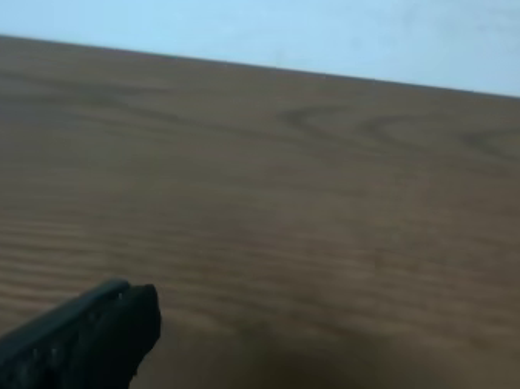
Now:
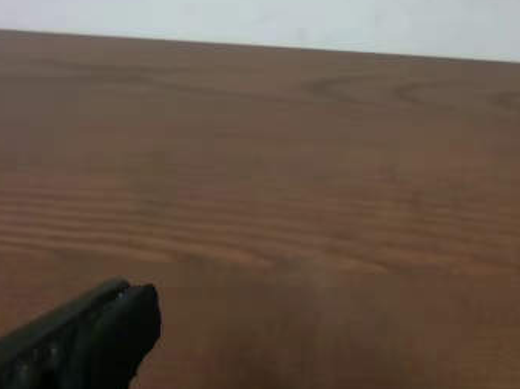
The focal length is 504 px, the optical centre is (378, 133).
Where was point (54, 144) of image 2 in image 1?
[25, 181]
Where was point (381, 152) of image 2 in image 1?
[350, 200]
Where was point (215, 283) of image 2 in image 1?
[180, 352]
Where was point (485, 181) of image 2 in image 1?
[447, 238]
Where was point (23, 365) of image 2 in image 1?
on the gripper
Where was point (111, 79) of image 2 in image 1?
[85, 100]
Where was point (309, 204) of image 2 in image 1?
[276, 262]
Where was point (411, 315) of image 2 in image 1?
out of view
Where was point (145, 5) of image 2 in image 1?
[122, 17]
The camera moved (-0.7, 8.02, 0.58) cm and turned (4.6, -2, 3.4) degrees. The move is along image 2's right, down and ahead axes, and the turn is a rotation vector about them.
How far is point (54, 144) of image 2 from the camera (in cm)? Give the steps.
Match in image 1: (25, 181)
Lens distortion: too large to triangulate
Estimated depth ≈ 40.7 cm
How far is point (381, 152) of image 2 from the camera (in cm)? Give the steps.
Match in image 1: (350, 200)
Lens distortion: small
Without the rotation = (350, 200) rotated by (-4.6, 2, -3.4) degrees = (373, 243)
Shift in y = 243 − 152 = 91 px
Pixels from centre = 243 − 133 = 110 px
Depth = (focal length × move down − pixels from centre × move ahead) ÷ shift = (504 × 8.02 − 110 × 0.58) ÷ 91 = (4042.08 − 63.8) ÷ 91 = 3978.28 ÷ 91 = 43.7 cm
